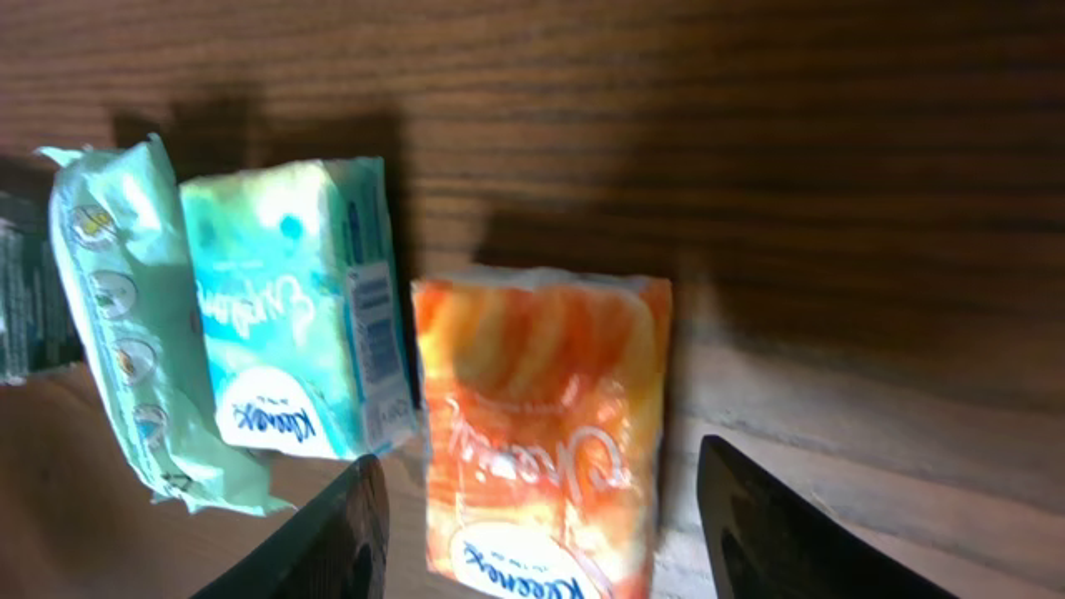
Tip to tip, the packet @ x=290, y=232 measures about 3 inches.
The true width of the packet @ x=290, y=232 is 2 inches.
From the viewpoint of this photo, the packet @ x=290, y=232 is 5 inches away.
Measured from the camera, the orange pack @ x=541, y=340 is 4 inches away.
